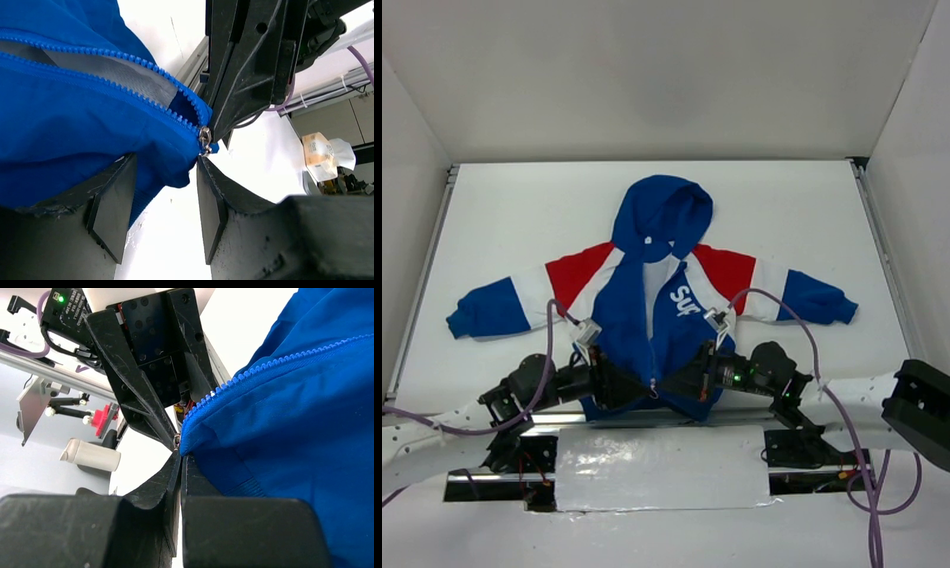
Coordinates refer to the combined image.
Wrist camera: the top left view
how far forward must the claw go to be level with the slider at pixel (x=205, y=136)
8mm

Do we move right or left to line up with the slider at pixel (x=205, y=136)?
right

